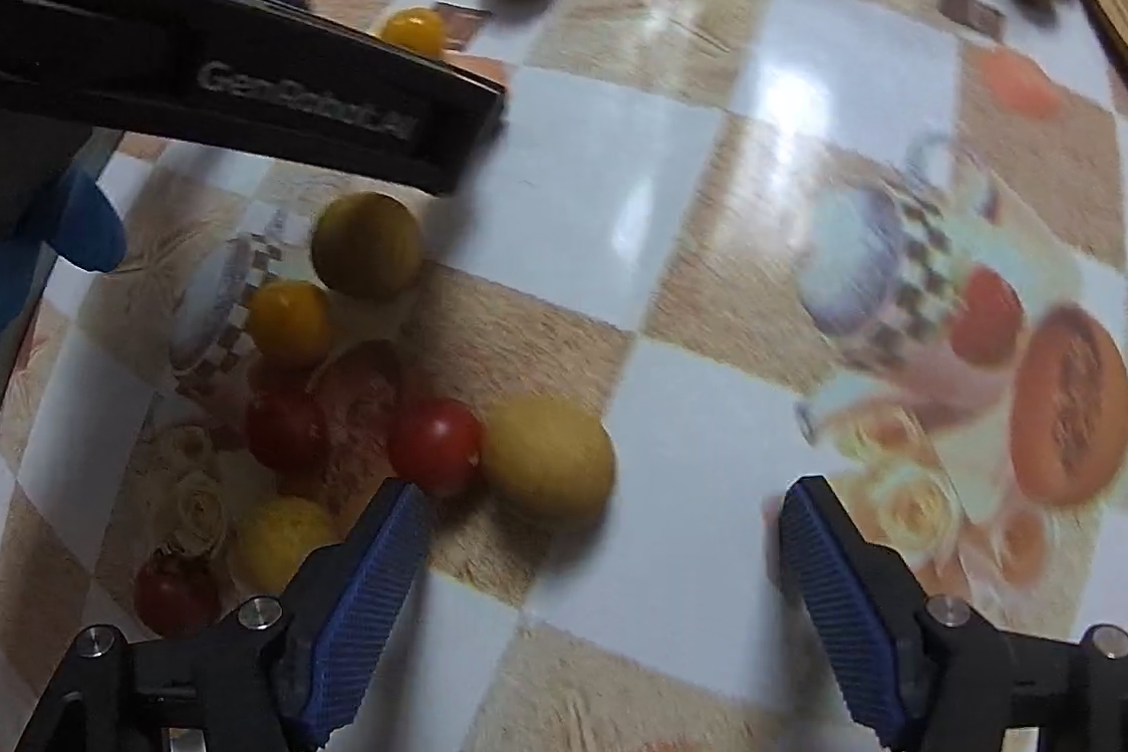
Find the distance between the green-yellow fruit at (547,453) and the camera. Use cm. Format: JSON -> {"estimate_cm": 11.3}
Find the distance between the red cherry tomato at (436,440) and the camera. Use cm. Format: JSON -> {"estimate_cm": 11.9}
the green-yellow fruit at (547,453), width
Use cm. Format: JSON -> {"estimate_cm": 2.6}
